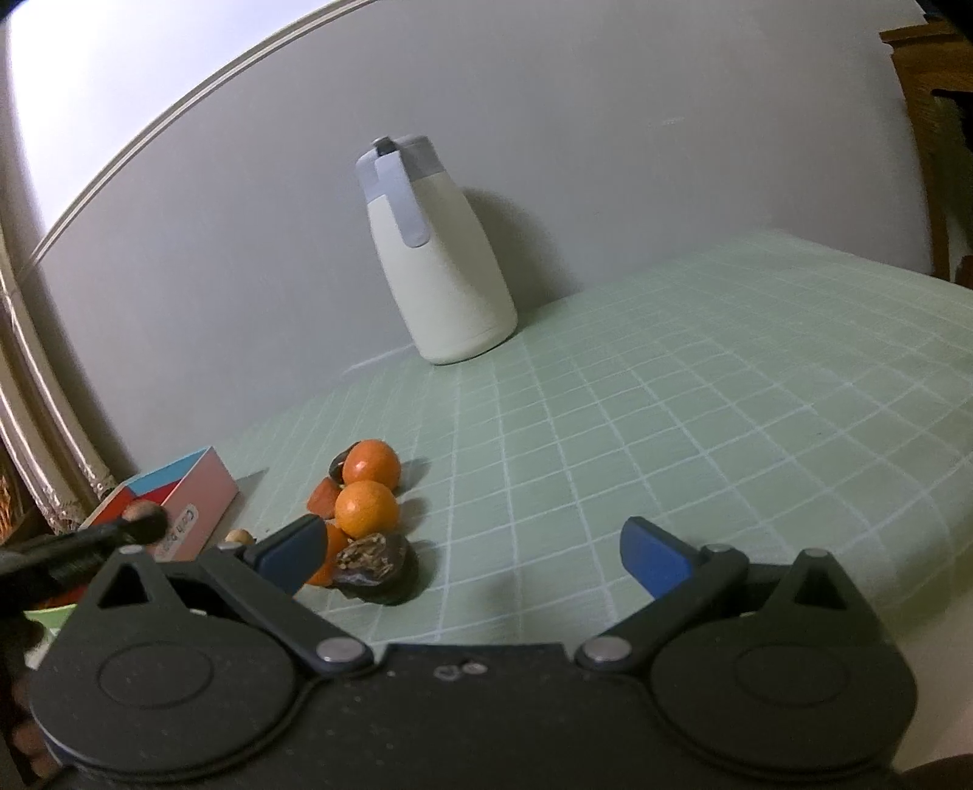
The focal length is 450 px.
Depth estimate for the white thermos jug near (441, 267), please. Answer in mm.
Close to 474 millimetres.
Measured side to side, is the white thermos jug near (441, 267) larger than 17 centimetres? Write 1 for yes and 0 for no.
0
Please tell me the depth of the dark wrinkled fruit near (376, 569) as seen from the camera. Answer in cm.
Estimated at 21.3 centimetres.
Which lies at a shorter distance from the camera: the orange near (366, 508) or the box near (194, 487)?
The orange is closer to the camera.
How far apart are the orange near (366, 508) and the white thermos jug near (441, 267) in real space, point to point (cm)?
Approximately 30.7 centimetres.
